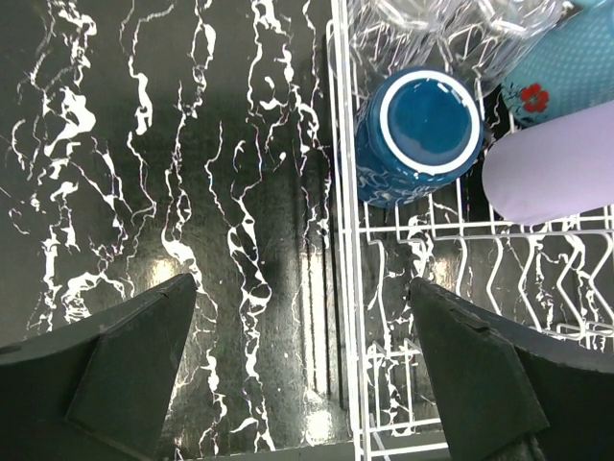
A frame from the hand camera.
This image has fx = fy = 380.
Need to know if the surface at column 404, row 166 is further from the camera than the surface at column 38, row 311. No.
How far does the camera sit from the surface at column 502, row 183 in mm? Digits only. 320
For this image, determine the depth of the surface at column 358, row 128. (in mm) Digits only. 262
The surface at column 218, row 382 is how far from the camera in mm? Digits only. 316
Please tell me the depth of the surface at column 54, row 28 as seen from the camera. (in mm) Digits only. 308
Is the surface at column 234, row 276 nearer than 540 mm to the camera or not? Yes.
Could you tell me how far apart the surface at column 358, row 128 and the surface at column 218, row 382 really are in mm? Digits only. 236
